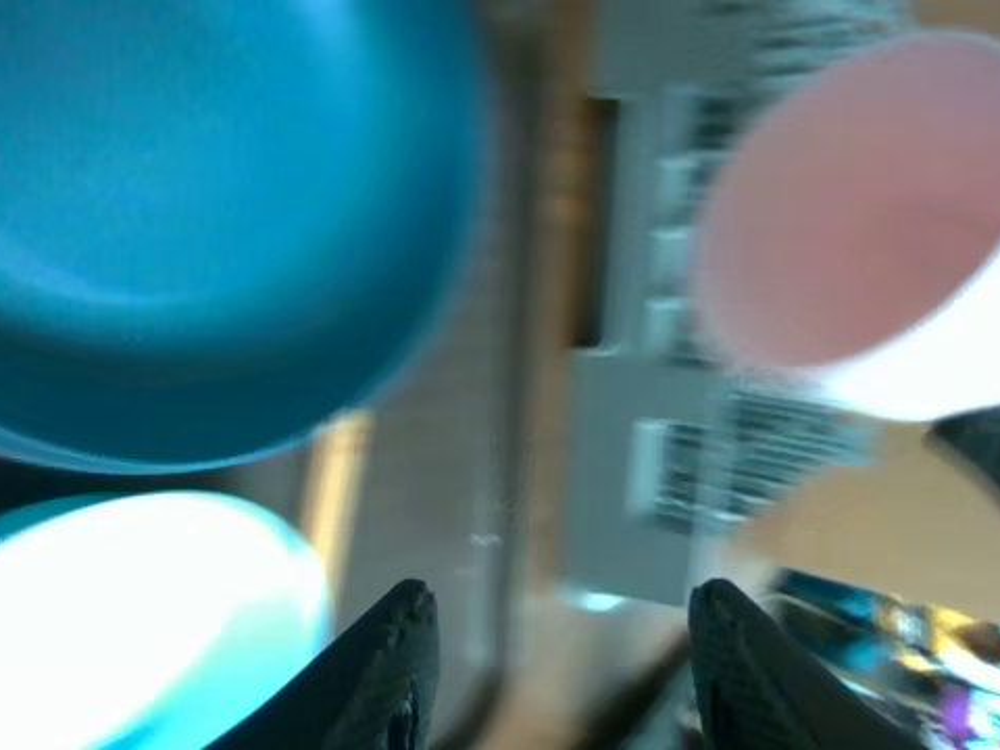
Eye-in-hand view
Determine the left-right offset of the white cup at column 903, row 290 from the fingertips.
6.8 cm to the right.
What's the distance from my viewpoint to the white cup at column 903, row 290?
13.3 cm.
